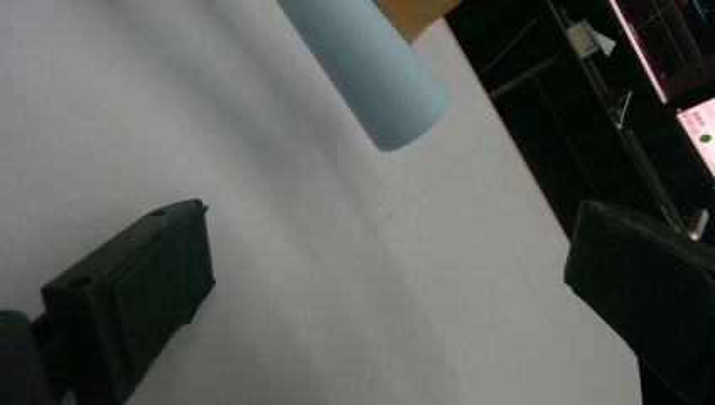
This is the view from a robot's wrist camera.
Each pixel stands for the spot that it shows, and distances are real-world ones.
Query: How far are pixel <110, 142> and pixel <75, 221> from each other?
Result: My estimate is 23 millimeters.
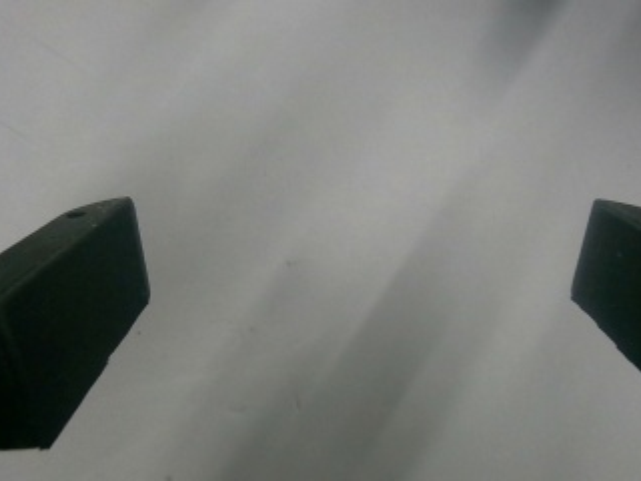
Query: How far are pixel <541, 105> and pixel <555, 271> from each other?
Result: My estimate is 58 millimeters.
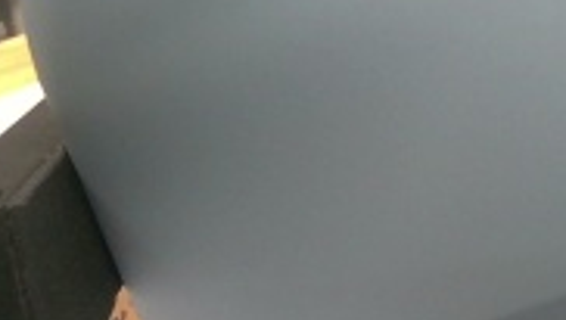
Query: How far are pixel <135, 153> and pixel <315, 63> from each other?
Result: My estimate is 24 millimeters.
